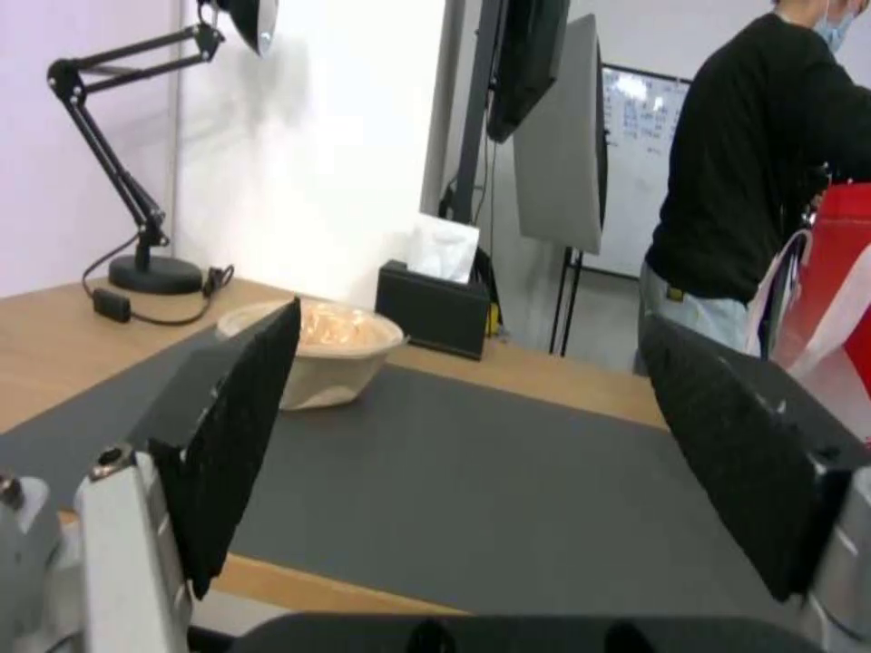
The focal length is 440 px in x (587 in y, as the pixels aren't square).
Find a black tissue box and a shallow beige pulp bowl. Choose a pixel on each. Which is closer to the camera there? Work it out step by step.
Black tissue box: pixel (440, 314), depth ≈ 76.8 cm
Shallow beige pulp bowl: pixel (340, 368), depth ≈ 46.9 cm
Compare the depths: 46.9 < 76.8
Closer: shallow beige pulp bowl
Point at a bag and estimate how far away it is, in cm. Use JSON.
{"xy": [824, 334], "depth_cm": 38.9}
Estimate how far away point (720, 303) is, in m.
1.254
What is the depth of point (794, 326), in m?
0.475
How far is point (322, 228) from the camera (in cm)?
91.4
